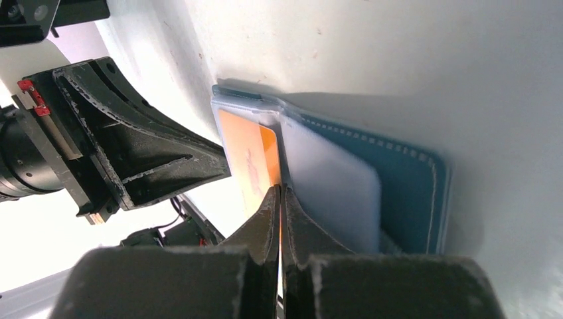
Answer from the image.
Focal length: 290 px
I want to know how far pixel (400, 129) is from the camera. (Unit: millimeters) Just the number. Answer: 88
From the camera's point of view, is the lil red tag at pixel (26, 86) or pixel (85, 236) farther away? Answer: pixel (85, 236)
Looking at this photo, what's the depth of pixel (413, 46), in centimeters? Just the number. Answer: 7.3
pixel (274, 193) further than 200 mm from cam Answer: No.
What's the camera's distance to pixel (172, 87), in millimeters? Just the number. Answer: 297
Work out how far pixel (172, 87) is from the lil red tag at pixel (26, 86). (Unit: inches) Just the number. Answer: 5.9
